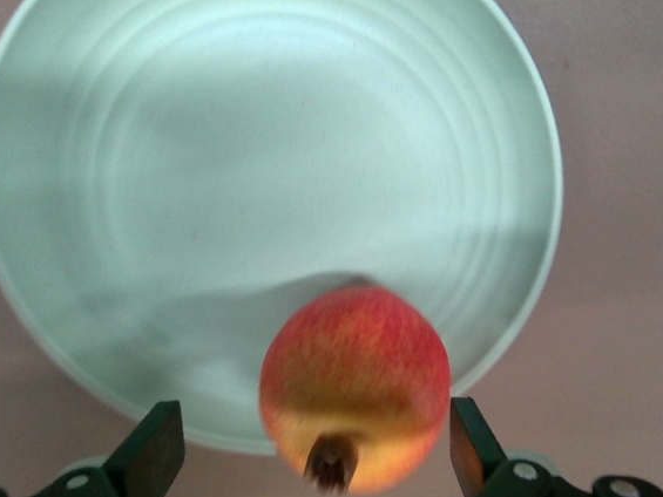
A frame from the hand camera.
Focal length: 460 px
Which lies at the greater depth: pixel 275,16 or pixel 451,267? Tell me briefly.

Comparing pixel 275,16 with pixel 451,267, the object at greater depth is pixel 451,267.

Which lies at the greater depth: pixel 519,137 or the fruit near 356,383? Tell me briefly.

Comparing pixel 519,137 with the fruit near 356,383, the object at greater depth is pixel 519,137.

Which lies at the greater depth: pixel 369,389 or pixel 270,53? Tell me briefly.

Comparing pixel 369,389 with pixel 270,53, the object at greater depth is pixel 270,53.

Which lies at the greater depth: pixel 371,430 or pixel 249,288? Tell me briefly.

Comparing pixel 371,430 with pixel 249,288, the object at greater depth is pixel 249,288.

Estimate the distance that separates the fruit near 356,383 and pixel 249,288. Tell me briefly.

Straight-line distance, the fruit near 356,383 to pixel 249,288: 3.4 in.

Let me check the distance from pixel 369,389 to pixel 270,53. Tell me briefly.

Going straight from pixel 369,389 to pixel 270,53 covers 5.3 in.

